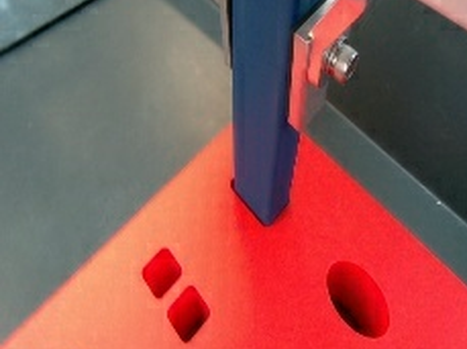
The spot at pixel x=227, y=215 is 4.9 centimeters above the tabletop.
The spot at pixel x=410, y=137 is 2.1 centimeters above the tabletop.
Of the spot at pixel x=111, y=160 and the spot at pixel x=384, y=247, the spot at pixel x=111, y=160 is lower.
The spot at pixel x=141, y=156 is 0.0 centimeters above the tabletop.
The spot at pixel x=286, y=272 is 4.9 centimeters above the tabletop.
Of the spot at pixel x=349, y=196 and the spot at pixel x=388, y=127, the spot at pixel x=349, y=196 is higher.
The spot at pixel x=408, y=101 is 4.0 centimeters above the tabletop.
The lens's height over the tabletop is 22.4 centimeters.
